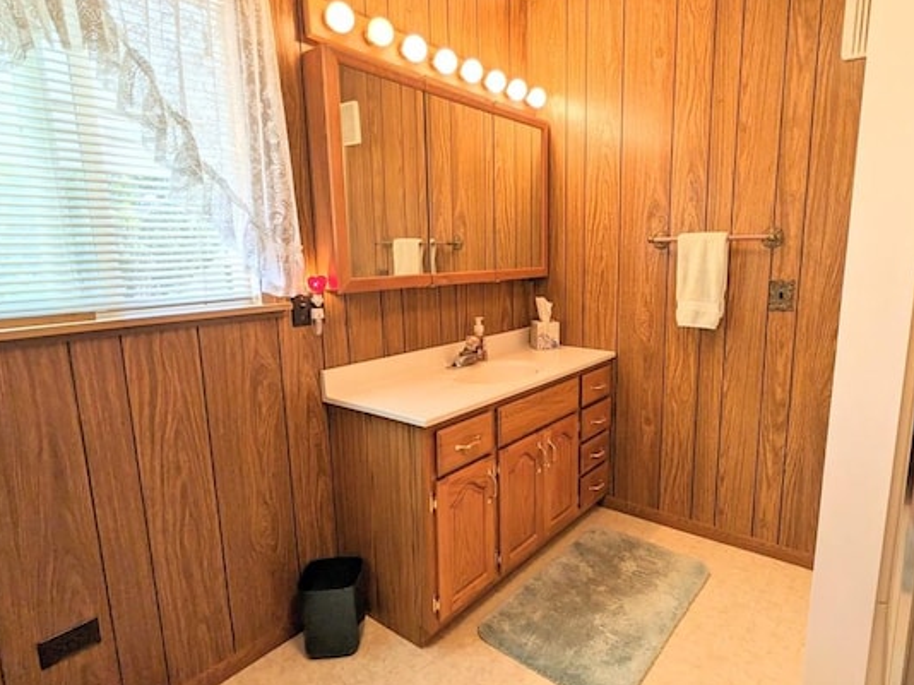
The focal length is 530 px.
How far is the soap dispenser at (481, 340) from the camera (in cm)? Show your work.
Opposite edges: (478, 316), (481, 360)
Actual size ~ 20.1 cm
Apparent size = sqrt((481 - 478)**2 + (360 - 316)**2) = 44 px
Distance from the camera = focal length * actual size / apparent size = 530 * 20.1 / 44 = 242.1 cm
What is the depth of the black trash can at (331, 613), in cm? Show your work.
Opposite edges: (333, 556), (333, 658)
Actual size ~ 34.1 cm
Apparent size = 658 - 556 = 102 px
Distance from the camera = focal length * actual size / apparent size = 530 * 34.1 / 102 = 177.2 cm
